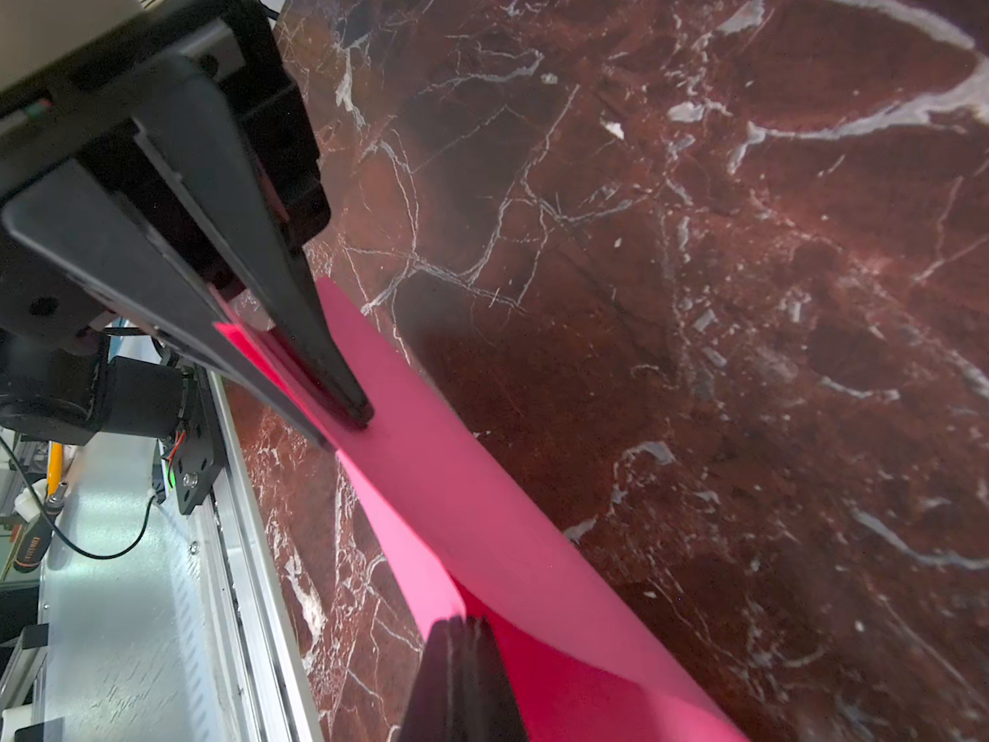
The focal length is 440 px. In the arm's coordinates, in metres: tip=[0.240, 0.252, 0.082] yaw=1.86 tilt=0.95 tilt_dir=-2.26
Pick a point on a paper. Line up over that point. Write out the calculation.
Paper: at (482, 524)
Spot straight below the gripper: (595, 599)
Offset right in the picture ~ -0.001 m
Offset up in the picture ~ 0.023 m
Picture right, in the arm's axes = (cos(yaw), sin(yaw)) = (cos(1.86), sin(1.86)) = (-0.285, 0.958)
Picture up, in the arm's axes = (-sin(yaw), cos(yaw)) = (-0.958, -0.285)
Move = offset right * picture right + offset up * picture up = -0.001 * (-0.285, 0.958) + 0.023 * (-0.958, -0.285) = (-0.022, -0.008) m
Target = tip + move = (0.240, 0.252) + (-0.022, -0.008) = (0.218, 0.244) m
Distance to move = sqrt((-0.022)**2 + (-0.008)**2) = 0.023 m
Lined up already (within 0.02 m)? 0.023 >= 0.02, so no
